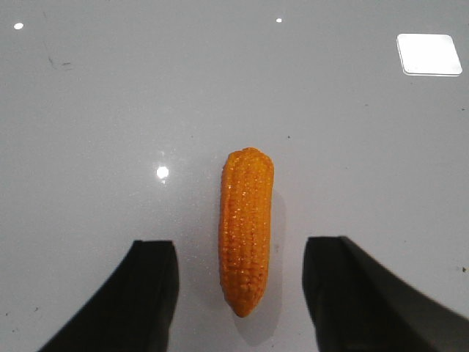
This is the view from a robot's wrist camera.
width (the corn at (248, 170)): 3.9 cm.
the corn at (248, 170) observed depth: 29.7 cm.
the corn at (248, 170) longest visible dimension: 13.4 cm.
